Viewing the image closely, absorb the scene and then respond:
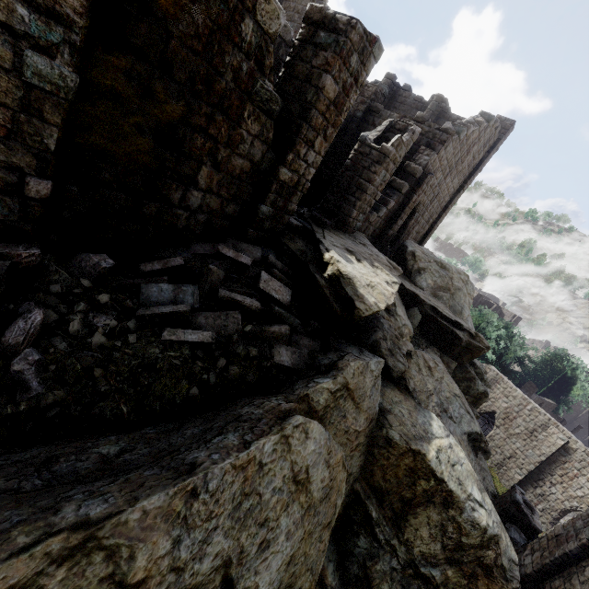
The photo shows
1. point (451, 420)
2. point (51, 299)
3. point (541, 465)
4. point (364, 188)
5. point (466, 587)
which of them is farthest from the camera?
point (541, 465)

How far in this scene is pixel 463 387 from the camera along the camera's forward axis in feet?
51.0

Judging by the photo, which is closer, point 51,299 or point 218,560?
point 218,560

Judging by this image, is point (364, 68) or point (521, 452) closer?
point (364, 68)

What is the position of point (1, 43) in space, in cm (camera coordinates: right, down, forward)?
(-285, -244, 286)

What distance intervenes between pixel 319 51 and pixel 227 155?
2.97 m

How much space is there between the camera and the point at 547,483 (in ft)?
73.3

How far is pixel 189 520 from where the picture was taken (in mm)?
2609

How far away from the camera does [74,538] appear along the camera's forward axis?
2123 millimetres

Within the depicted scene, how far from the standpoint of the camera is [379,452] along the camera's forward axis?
6367mm

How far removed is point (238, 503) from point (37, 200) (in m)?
4.44

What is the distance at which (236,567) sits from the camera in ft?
10.3

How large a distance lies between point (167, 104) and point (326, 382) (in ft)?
16.9

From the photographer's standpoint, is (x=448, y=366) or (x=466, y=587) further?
(x=448, y=366)

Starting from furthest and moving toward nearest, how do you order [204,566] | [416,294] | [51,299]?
[416,294] > [51,299] > [204,566]

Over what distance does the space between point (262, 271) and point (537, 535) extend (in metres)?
17.8

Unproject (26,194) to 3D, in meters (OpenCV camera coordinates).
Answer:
(-3.37, -1.25, 3.70)

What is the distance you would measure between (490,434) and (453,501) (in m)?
26.3

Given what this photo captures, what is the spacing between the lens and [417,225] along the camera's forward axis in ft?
66.1

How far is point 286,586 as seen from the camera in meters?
3.89

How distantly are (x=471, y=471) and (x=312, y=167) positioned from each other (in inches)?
325

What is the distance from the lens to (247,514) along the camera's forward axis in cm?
316

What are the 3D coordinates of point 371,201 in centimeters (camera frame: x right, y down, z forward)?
(294, -357, 1125)
